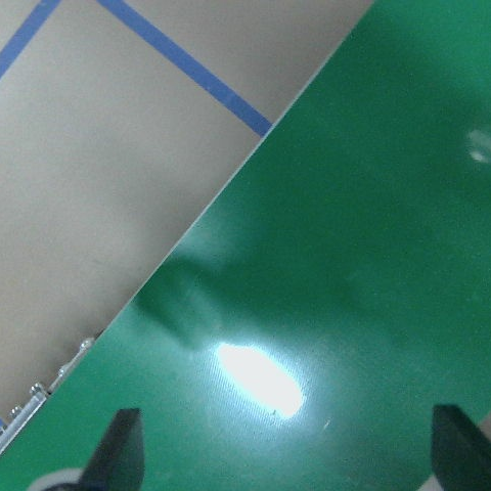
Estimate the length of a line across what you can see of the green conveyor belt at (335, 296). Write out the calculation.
True span ≈ 14.9 cm
Opposite edges: (217, 199), (481, 417)
Apparent span = sqrt((481 - 217)^2 + (417 - 199)^2) = 342 px
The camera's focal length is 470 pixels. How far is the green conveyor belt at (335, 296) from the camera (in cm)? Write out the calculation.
Distance = focal length * true span / apparent span = 470 * 14.9 / 342 = 20.5 cm
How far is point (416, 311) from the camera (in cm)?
20.6
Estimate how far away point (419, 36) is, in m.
0.202
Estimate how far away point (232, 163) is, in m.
0.279
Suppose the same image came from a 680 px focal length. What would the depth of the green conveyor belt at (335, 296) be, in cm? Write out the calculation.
Distance = focal length * true span / apparent span = 680 * 14.9 / 342 = 29.6 cm
